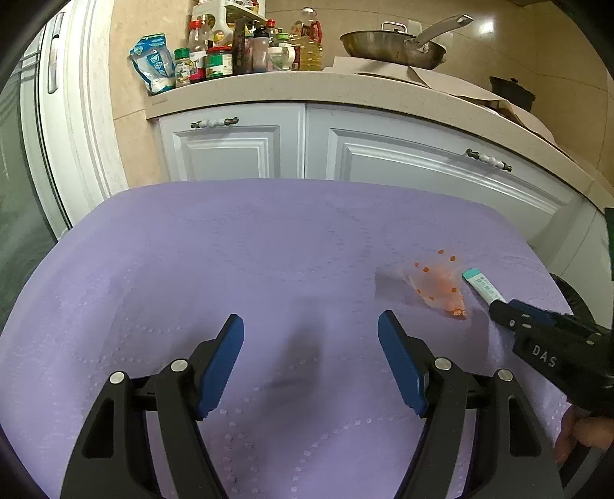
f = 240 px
How far does the surface at x=446, y=145 lie from the point of view of this shot? (in centimetres)
37.1
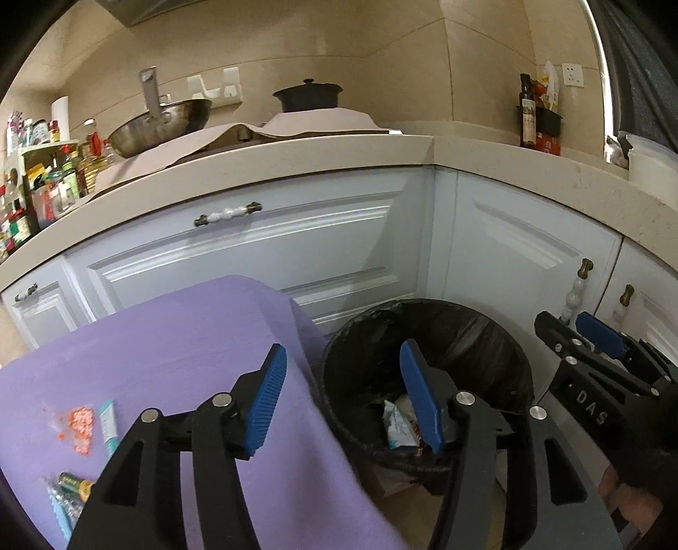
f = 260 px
How far does the surface at x=187, y=136 lie from the point of view of this shot? (in centimetres)
40.3
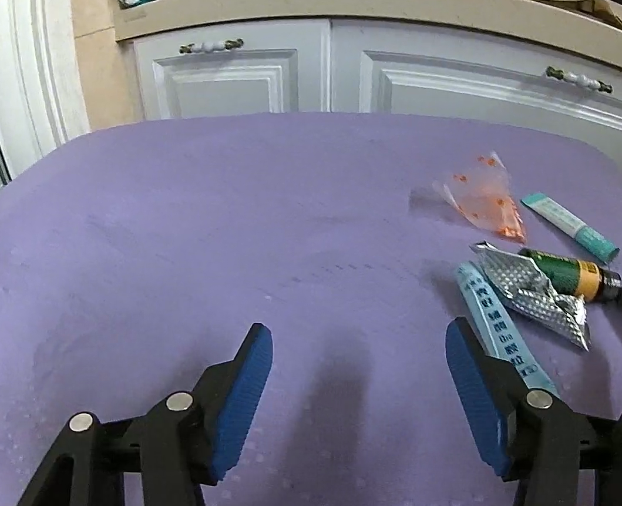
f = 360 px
How far does the surface at x=347, y=286 lie from the point of view of this shot? (in centimetres)
19.2
